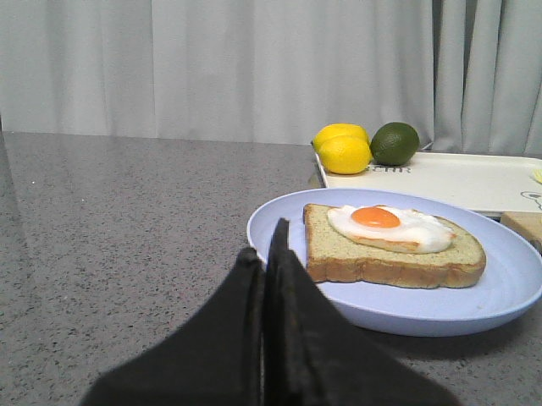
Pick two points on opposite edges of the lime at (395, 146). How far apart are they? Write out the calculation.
Physical span ≈ 6.7 cm
Endpoints: (395, 122), (395, 165)
Span in pixels = 165 - 122 = 43 px
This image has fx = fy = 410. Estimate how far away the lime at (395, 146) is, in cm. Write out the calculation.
Distance = focal length * physical span / span in pixels = 410 * 6.7 / 43 = 63.9 cm
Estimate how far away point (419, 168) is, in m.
0.649
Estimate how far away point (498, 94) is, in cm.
76.7
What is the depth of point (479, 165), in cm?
67.8
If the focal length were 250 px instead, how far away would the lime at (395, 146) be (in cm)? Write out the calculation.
Distance = focal length * physical span / span in pixels = 250 * 6.7 / 43 = 39.0 cm
